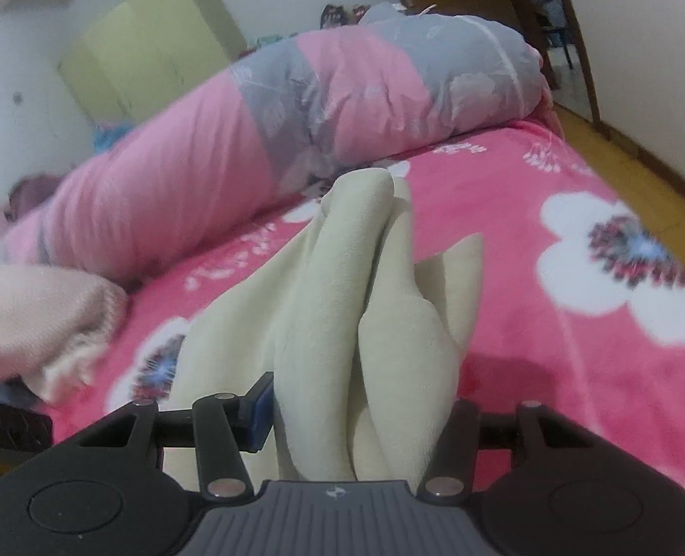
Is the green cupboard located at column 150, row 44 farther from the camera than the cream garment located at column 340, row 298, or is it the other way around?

green cupboard

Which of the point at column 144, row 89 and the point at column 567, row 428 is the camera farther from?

point at column 144, row 89

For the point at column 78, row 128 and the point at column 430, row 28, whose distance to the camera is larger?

point at column 78, row 128

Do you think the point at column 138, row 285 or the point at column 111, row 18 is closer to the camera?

point at column 138, row 285

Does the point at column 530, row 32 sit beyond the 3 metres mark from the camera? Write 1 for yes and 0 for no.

0

